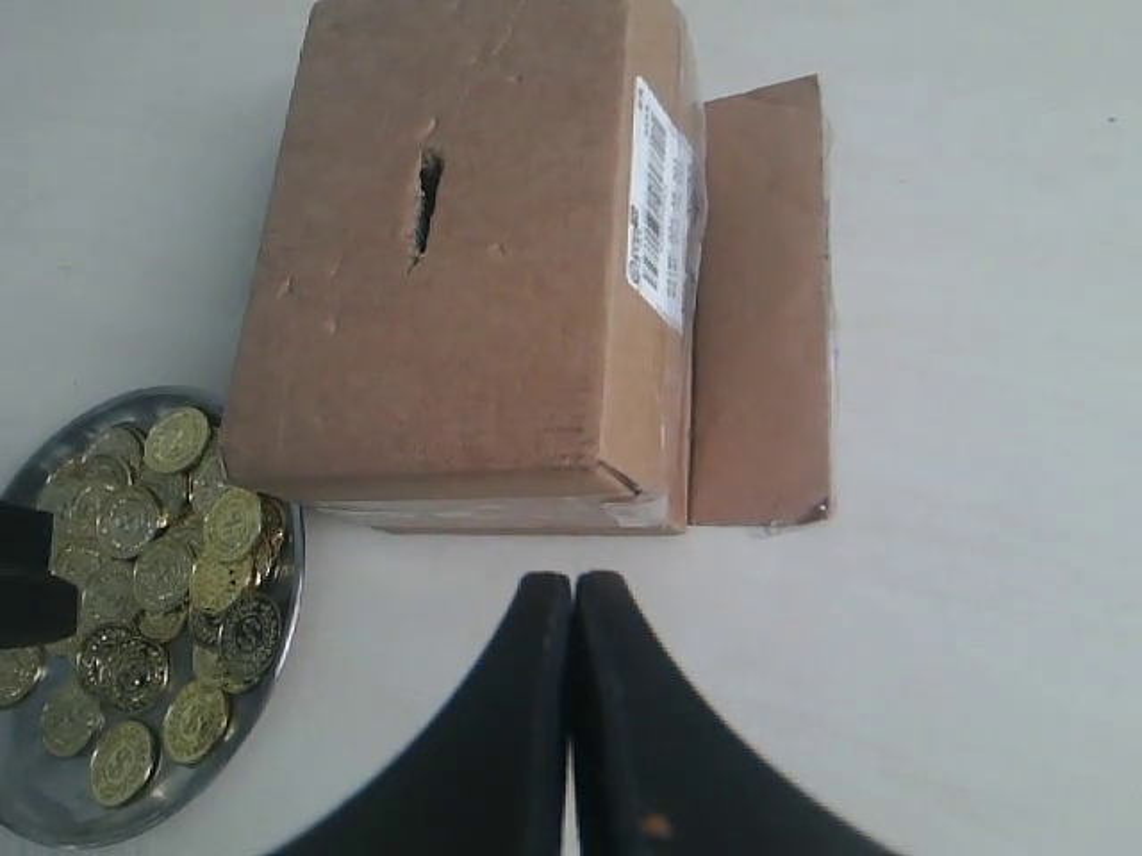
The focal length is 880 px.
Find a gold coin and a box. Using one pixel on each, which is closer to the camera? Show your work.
Gold coin: pixel (125, 757), depth ≈ 37.6 cm
Box: pixel (470, 321), depth ≈ 26.7 cm
Depths: 26.7 < 37.6
Closer to the camera: box
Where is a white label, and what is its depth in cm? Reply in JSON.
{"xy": [655, 223], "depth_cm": 28.8}
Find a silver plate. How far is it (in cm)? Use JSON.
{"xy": [49, 806], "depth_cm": 37.9}
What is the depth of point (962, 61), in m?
0.357
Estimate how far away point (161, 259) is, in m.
0.483
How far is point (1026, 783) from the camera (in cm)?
26.6
